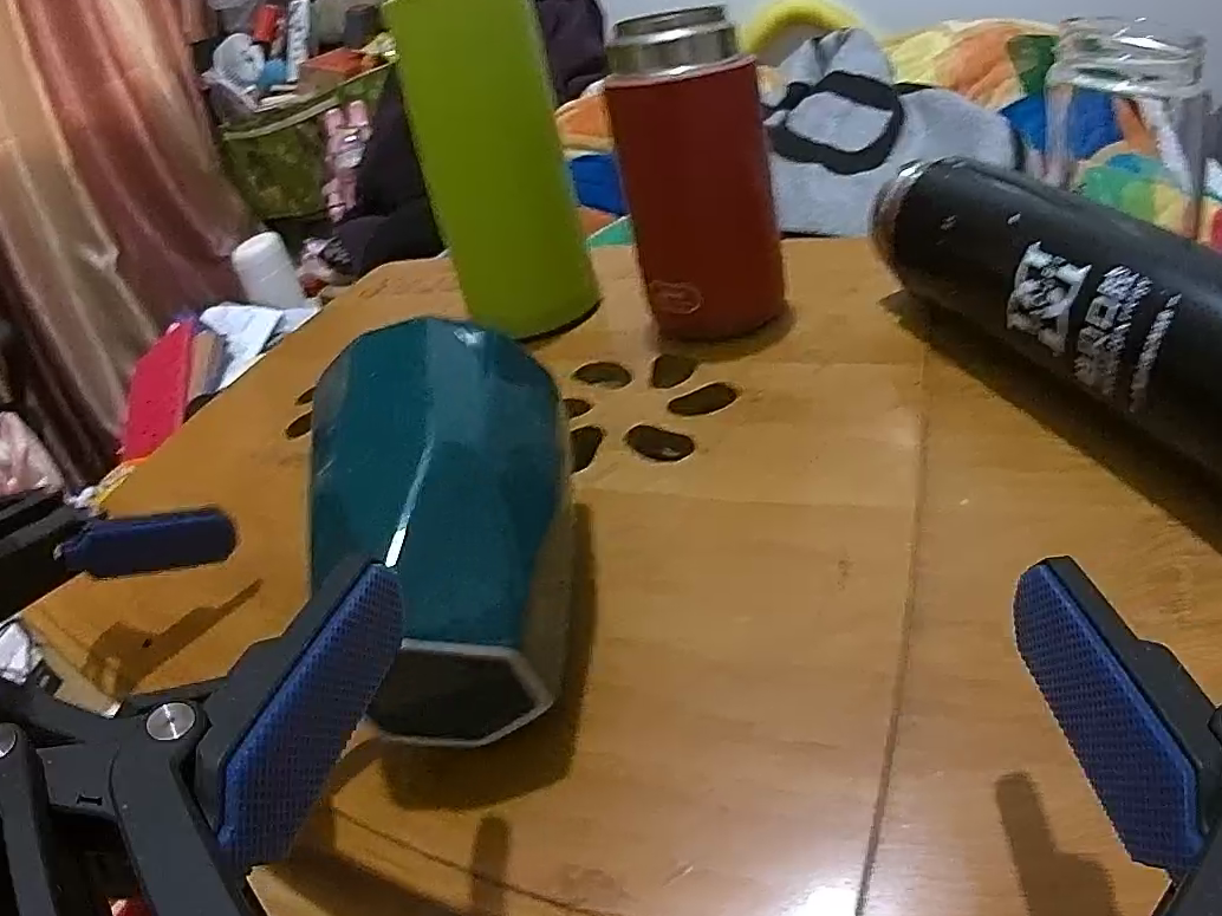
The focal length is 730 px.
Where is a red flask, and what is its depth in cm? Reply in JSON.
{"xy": [682, 86], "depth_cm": 24.3}
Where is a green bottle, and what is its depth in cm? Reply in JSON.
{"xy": [472, 59], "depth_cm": 26.5}
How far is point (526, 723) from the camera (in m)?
0.154
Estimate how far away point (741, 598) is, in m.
0.180
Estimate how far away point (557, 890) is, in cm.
11.7
